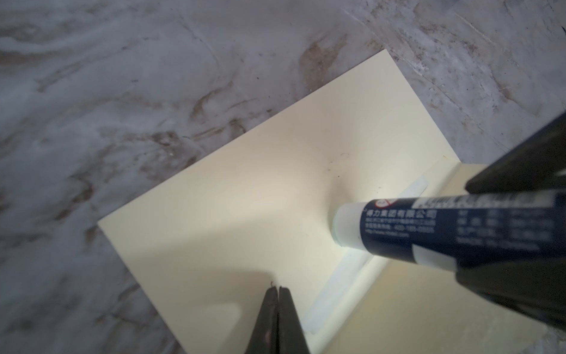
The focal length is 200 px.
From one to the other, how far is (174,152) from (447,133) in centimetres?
20.9

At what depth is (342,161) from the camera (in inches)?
5.12

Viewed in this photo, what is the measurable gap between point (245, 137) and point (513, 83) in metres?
0.318

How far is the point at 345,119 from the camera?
140mm

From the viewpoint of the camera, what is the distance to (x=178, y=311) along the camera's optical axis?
0.270 feet

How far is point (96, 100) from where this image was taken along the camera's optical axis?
9.3 centimetres

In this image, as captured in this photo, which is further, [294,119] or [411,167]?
[411,167]

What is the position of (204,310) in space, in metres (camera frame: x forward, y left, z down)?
(0.086, 0.035, 0.055)

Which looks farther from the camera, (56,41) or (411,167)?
(411,167)

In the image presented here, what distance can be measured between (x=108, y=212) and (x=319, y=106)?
0.412 ft

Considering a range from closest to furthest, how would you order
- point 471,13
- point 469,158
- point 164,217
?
point 164,217 → point 469,158 → point 471,13

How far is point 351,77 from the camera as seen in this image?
0.153m

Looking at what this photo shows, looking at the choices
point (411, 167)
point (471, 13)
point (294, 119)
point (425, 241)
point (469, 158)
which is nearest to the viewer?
point (425, 241)

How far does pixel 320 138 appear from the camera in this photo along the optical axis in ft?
0.422

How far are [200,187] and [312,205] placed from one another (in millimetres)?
61

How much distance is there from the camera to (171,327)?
0.080 metres

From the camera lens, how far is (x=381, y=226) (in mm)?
85

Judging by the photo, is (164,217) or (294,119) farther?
(294,119)

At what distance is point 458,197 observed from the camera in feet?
0.224

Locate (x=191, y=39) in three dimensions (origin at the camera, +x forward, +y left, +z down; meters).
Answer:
(0.118, 0.052, -0.073)

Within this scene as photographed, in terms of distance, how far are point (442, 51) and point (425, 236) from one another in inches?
8.55

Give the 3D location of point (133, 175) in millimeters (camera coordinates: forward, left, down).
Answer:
(90, 68, -1)

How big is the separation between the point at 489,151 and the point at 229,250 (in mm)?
243
